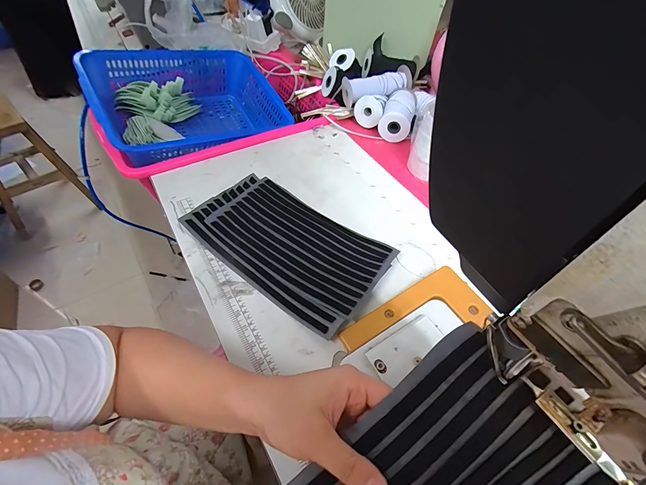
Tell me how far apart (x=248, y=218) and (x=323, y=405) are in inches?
14.68

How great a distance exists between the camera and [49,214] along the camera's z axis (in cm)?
161.0

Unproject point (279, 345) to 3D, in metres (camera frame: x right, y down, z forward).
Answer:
(-0.057, 0.135, 0.413)

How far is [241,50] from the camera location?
0.835 meters

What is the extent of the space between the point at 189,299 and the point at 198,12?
1.000 meters

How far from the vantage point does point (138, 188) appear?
5.672 feet

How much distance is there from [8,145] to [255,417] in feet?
5.627

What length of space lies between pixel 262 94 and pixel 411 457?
84.9 cm

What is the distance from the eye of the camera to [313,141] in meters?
0.690

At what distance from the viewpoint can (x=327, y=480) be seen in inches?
8.41

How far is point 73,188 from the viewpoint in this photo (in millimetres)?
1534

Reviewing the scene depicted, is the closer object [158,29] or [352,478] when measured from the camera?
[352,478]

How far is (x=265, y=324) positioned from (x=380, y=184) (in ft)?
1.175

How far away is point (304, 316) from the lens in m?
0.435

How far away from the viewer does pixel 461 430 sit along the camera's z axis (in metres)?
0.209

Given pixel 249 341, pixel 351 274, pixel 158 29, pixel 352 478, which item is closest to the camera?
pixel 352 478

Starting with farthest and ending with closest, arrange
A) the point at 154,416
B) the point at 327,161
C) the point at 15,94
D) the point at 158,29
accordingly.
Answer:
1. the point at 15,94
2. the point at 158,29
3. the point at 327,161
4. the point at 154,416

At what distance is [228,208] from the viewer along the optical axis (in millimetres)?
532

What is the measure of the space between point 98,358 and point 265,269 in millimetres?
236

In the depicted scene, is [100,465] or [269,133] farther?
[269,133]

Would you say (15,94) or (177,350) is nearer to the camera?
(177,350)

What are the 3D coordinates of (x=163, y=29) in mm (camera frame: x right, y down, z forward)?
(-411, -549, 810)

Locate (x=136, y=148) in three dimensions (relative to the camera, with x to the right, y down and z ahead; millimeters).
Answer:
(-337, -170, 569)
